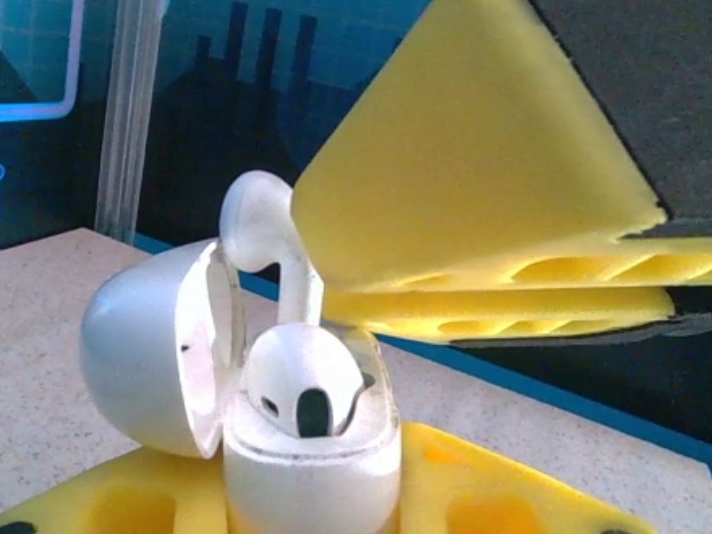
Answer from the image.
3D distance between point column 2, row 67 and point column 141, row 322 ... 0.642 metres.
shallower of point column 584, row 157 and point column 458, row 385 ... Point column 584, row 157.
camera depth of point column 261, row 324 ... 0.626 metres.
point column 141, row 322 depth (from camera) ... 0.065 metres.
point column 2, row 67 distance from viewpoint ... 0.581 metres.
point column 421, row 123 camera range ... 0.071 metres.
point column 652, row 292 distance from viewpoint ... 0.106 metres.
